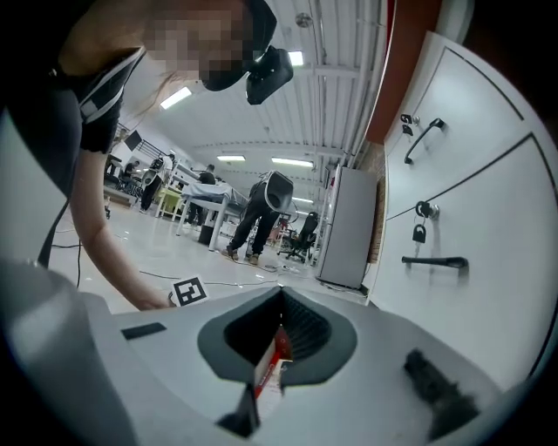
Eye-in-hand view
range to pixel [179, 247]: 1.11 m
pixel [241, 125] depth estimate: 2.93 m
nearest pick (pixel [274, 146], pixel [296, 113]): pixel [296, 113]
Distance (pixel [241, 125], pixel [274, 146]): 1.05 m
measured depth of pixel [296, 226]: 4.48 m
